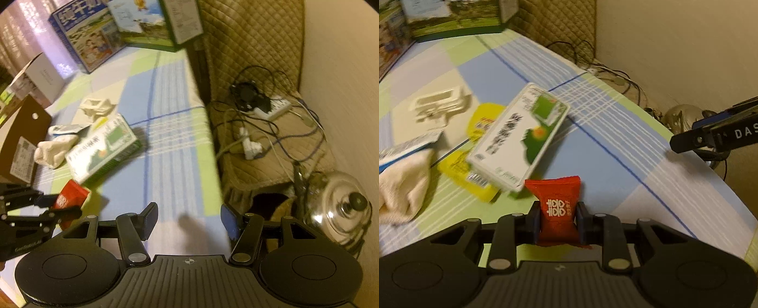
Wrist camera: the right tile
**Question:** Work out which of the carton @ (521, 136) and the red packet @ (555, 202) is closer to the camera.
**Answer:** The red packet

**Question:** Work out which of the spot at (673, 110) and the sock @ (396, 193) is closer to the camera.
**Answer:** The sock @ (396, 193)

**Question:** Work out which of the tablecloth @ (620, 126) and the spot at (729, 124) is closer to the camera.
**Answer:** The spot at (729, 124)

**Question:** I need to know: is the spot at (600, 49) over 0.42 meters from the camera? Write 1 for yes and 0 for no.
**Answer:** 1

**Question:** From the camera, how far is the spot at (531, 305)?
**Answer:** 42 millimeters

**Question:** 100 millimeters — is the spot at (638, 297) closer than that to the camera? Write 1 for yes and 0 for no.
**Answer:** 1

